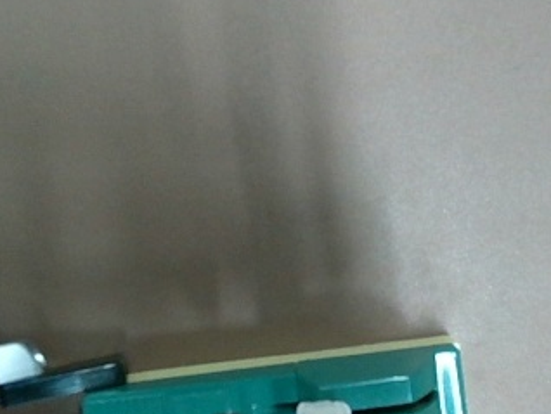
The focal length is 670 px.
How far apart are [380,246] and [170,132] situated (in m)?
0.08

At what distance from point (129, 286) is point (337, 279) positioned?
7.3 centimetres

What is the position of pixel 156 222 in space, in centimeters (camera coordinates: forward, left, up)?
(23.7, 4.1, -0.6)

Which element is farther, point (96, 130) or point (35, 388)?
point (96, 130)

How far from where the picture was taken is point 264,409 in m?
0.20

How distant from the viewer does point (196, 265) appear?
236mm

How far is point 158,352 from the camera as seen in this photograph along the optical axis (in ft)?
0.78

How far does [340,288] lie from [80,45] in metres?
0.12

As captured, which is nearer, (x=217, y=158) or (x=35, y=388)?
(x=35, y=388)

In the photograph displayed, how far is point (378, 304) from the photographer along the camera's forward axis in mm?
231

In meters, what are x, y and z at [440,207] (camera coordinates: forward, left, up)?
(0.230, -0.058, 0.000)

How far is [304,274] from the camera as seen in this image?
0.23 meters

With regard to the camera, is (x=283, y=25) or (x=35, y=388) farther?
(x=283, y=25)

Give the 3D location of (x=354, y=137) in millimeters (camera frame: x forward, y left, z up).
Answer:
(233, -28, 24)

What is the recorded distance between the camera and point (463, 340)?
0.23m

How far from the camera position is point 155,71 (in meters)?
0.24

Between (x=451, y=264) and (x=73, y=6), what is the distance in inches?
6.29

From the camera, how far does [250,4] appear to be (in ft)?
0.77

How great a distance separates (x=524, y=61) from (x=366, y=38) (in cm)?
5.6

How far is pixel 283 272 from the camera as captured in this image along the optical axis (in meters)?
0.23

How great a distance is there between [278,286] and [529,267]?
0.09 m
